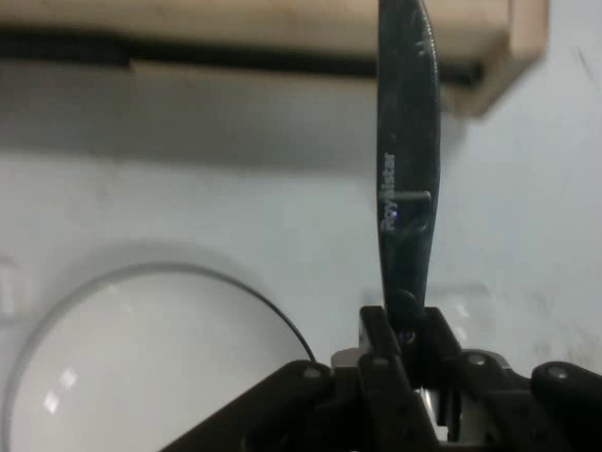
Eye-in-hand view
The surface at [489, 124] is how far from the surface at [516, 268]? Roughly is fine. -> Around 9cm.
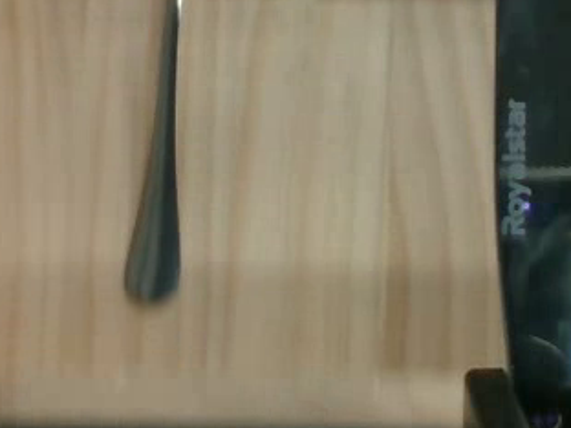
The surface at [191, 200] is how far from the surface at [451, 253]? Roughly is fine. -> Around 10cm.
